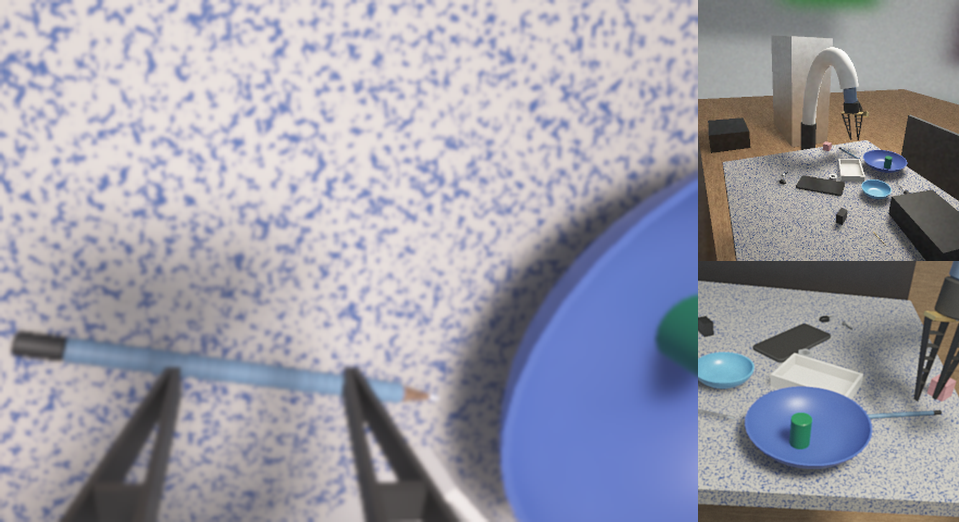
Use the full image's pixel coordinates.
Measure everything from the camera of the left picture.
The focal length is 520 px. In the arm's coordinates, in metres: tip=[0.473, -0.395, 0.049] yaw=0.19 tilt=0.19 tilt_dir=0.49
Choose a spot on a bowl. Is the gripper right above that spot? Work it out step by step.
Bowl: at (658, 429)
Spot straight below the gripper: (231, 266)
Error right in the image ≈ 0.184 m
Error up in the image ≈ -0.088 m
Image right, in the arm's axes = (cos(yaw), sin(yaw)) = (cos(0.19), sin(0.19)) = (0.982, 0.189)
Image up, in the arm's axes = (-sin(yaw), cos(yaw)) = (-0.189, 0.982)
Move = error right · image right + error up · image up = 0.184 · (0.982, 0.189) + (-0.088) · (-0.189, 0.982) = (0.197, -0.052) m
New position = tip + move = (0.473, -0.395) + (0.197, -0.052) = (0.670, -0.447) m
Distance to move = √(0.197² + (-0.052)²) = 0.204 m
Lined up (within 0.02 m)? 0.204 ≥ 0.02, so no
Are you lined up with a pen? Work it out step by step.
Pen: at (197, 365)
Spot straight below the gripper: (231, 266)
Error right in the image ≈ -0.012 m
Error up in the image ≈ -0.030 m
Image right, in the arm's axes = (cos(yaw), sin(yaw)) = (cos(0.19), sin(0.19)) = (0.982, 0.189)
Image up, in the arm's axes = (-sin(yaw), cos(yaw)) = (-0.189, 0.982)
Move = error right · image right + error up · image up = -0.012 · (0.982, 0.189) + (-0.030) · (-0.189, 0.982) = (-0.006, -0.032) m
New position = tip + move = (0.473, -0.395) + (-0.006, -0.032) = (0.467, -0.427) m
Distance to move = √((-0.006)² + (-0.032)²) = 0.033 m
Lined up (within 0.02 m)? 0.033 ≥ 0.02, so no
